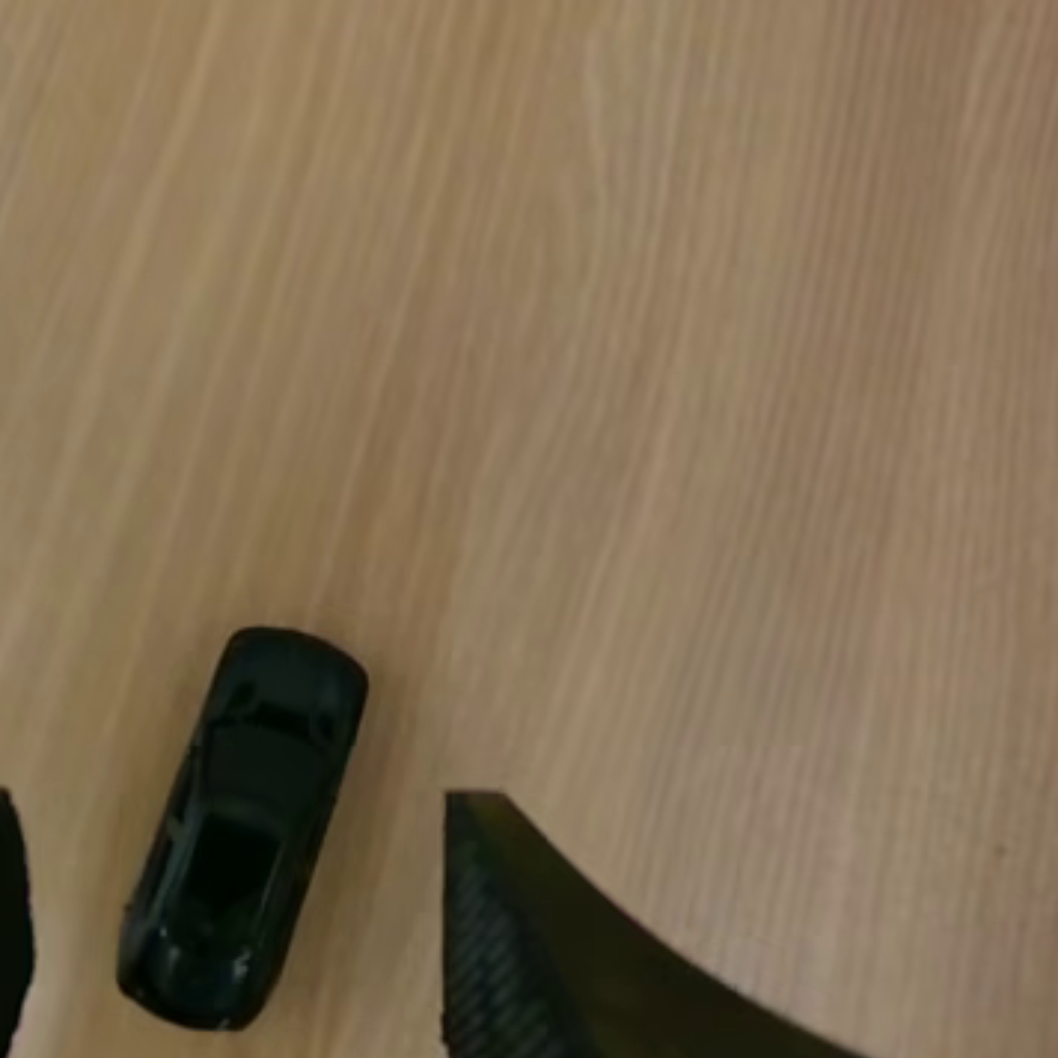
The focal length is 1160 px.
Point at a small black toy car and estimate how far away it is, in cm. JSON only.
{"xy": [215, 907], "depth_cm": 18.5}
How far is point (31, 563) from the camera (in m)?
0.218
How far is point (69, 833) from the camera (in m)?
0.210
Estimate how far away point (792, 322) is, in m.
0.237
